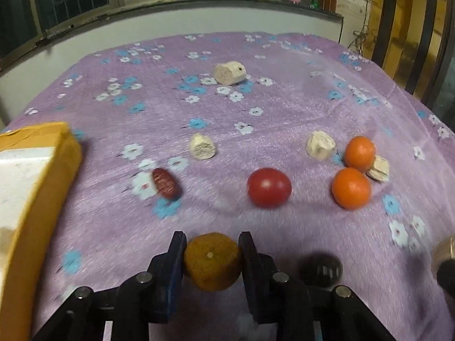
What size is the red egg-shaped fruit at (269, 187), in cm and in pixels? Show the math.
Actual size ≈ 2.8 cm
Edge pixels: (269, 167), (269, 208)
Size in pixels = 208 - 167 = 41 px
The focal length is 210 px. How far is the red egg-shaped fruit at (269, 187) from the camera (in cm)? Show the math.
Depth = focal length · actual size / size in pixels = 210 · 2.8 / 41 = 14.3 cm
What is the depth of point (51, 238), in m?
0.135
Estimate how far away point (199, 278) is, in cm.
9.2
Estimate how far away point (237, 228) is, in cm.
14.1
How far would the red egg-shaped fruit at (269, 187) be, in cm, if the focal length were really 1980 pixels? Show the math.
Depth = focal length · actual size / size in pixels = 1980 · 2.8 / 41 = 135.2 cm
